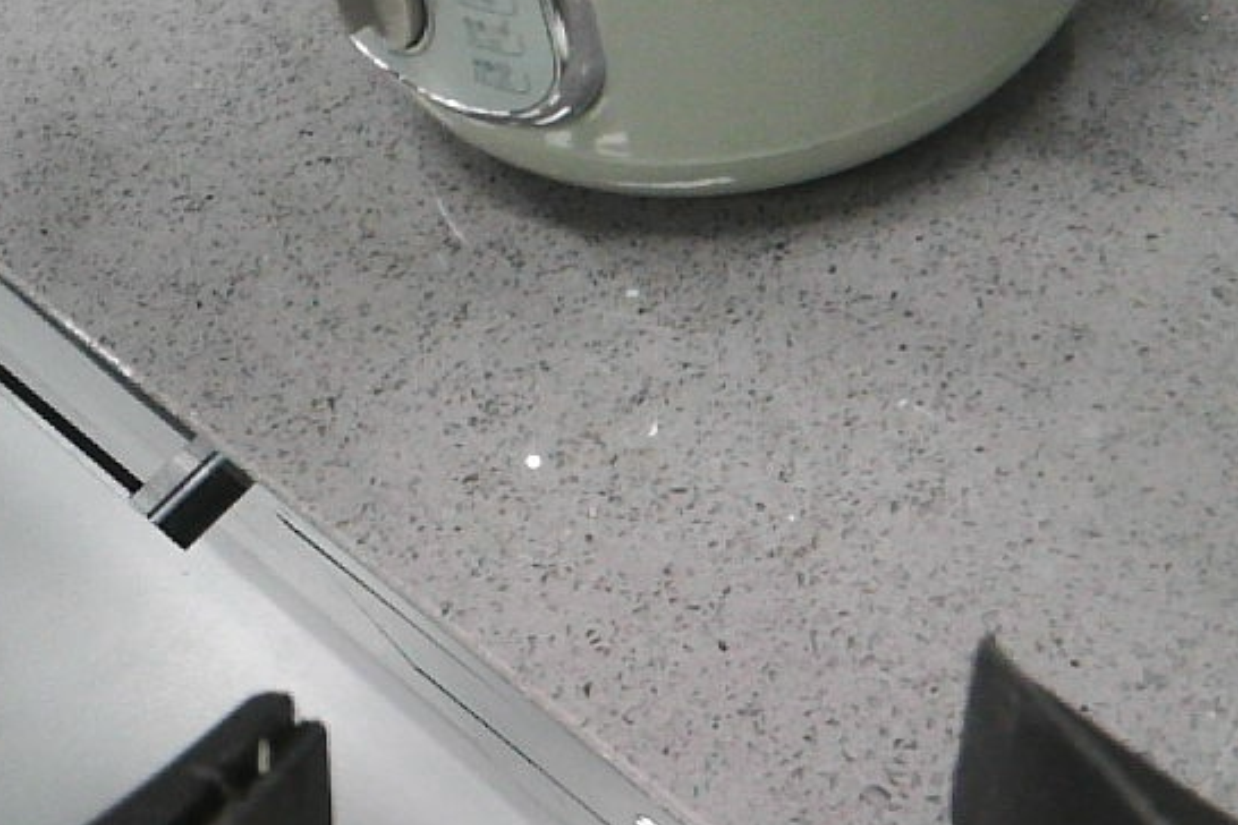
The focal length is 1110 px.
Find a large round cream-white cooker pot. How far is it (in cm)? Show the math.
Location: (654, 66)
Edge pixels: (379, 66), (1019, 66)
Span in the image = 1019 - 379 = 640 px
Physical span ≈ 18.2 cm
Depth = focal length * physical span / span in the image = 1110 * 18.2 / 640 = 31.6 cm
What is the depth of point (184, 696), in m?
1.158
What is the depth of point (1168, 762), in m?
0.247
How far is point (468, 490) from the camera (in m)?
0.309
